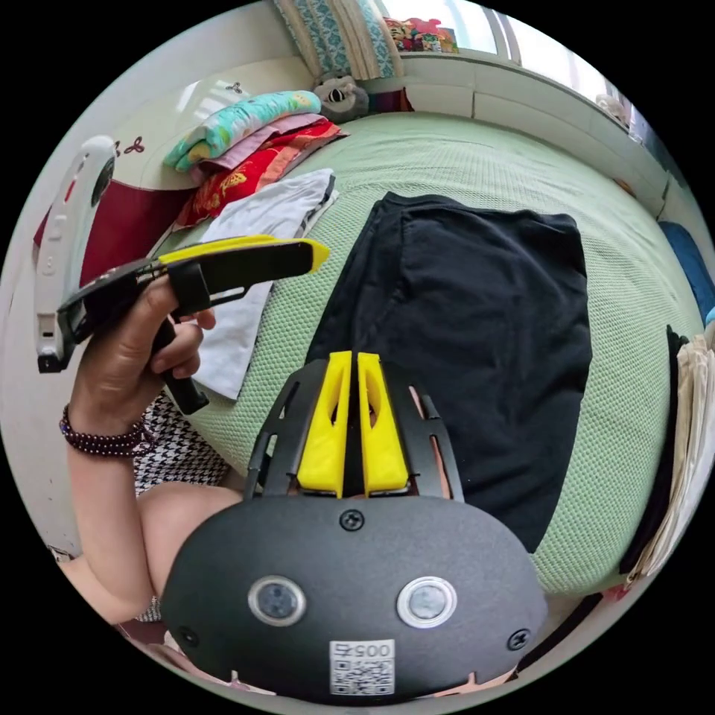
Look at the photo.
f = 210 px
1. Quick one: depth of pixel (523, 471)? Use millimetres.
143mm
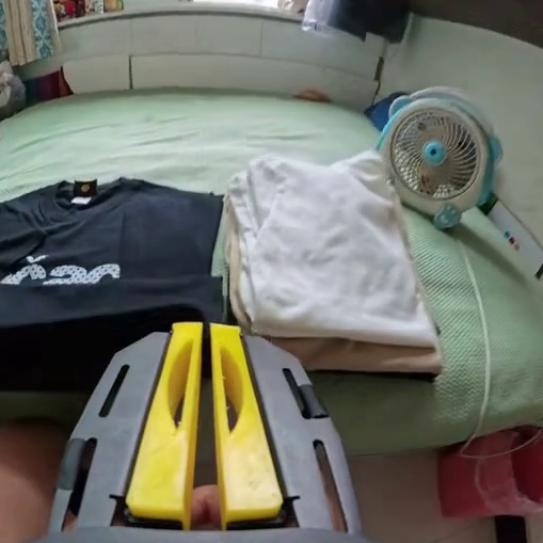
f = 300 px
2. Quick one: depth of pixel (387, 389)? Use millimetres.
383mm
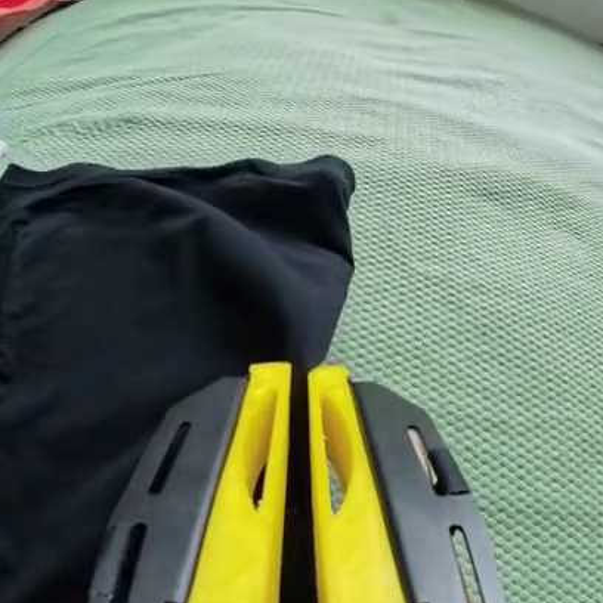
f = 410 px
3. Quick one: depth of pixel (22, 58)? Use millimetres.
540mm
